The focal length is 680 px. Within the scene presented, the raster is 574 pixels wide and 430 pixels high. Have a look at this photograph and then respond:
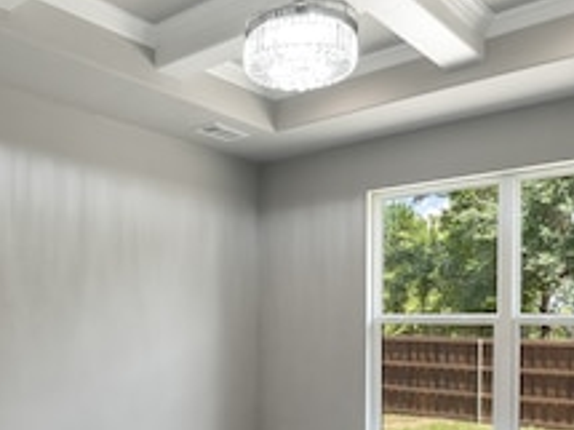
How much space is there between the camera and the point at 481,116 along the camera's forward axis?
178 inches

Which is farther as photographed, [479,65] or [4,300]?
[479,65]

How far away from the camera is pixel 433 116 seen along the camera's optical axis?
4471 mm

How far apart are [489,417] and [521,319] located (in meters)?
0.62

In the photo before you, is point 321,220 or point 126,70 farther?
point 321,220

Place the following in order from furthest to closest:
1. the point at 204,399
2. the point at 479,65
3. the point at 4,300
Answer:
the point at 204,399 → the point at 479,65 → the point at 4,300

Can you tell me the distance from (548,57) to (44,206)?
2.59 meters

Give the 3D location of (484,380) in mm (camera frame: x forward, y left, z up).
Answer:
(4469, -1125, -1013)

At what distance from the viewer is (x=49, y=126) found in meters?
3.64

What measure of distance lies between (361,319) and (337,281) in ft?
0.99

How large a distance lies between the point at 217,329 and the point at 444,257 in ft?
5.03

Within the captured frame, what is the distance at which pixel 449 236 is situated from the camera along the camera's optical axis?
470cm

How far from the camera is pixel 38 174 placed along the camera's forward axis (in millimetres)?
3553

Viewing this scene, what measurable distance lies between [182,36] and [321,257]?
6.69 feet

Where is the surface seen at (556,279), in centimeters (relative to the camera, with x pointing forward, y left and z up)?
(434, -144, -38)

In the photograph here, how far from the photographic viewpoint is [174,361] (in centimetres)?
439

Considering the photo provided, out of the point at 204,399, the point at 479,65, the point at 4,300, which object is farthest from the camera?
the point at 204,399

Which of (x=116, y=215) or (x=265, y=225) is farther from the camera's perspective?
(x=265, y=225)

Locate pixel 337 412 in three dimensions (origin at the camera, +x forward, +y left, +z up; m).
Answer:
(4.74, -0.30, -1.34)

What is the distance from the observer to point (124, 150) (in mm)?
4151

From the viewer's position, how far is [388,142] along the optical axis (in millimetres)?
4838

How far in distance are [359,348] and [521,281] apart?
1.03m

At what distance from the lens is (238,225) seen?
5.11 meters
